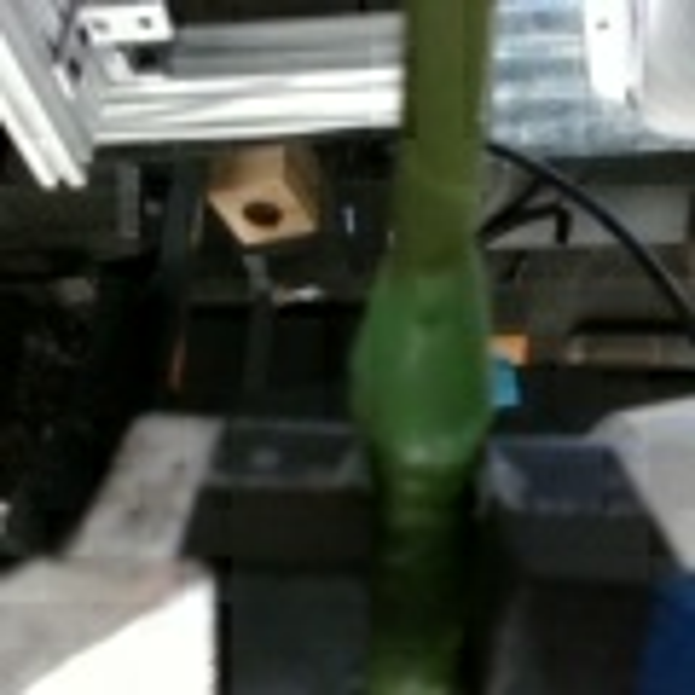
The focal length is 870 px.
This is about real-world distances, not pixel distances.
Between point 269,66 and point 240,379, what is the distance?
1616 millimetres

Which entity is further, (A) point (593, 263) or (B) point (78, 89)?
(A) point (593, 263)

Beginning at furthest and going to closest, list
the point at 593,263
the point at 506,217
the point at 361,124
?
the point at 593,263, the point at 506,217, the point at 361,124

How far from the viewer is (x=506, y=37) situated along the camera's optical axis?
50.0 cm

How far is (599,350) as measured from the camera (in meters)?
2.083

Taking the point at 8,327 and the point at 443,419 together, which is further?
the point at 8,327

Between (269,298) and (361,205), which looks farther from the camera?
(269,298)

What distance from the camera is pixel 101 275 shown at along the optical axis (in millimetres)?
1173

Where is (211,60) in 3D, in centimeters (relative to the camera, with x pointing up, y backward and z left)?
(20.1, -56.6, 10.5)

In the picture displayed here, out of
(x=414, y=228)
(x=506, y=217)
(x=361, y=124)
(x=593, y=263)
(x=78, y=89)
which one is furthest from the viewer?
(x=593, y=263)

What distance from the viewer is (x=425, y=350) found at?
6.5 centimetres

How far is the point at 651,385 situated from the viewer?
1043 millimetres

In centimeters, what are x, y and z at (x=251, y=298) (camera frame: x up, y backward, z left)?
(17.9, -204.4, 28.9)

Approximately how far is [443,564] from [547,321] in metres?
2.055

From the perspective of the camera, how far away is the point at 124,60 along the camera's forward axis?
547 mm

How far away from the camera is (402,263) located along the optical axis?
0.209 ft

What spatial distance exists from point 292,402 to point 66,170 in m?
0.620

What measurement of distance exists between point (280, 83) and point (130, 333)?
0.594 meters

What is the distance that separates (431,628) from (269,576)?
19mm

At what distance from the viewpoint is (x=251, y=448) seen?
7.1cm

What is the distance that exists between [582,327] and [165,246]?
1192 millimetres

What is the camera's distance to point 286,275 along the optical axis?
1959 millimetres

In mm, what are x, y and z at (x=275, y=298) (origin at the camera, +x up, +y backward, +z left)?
(177, -2023, 233)
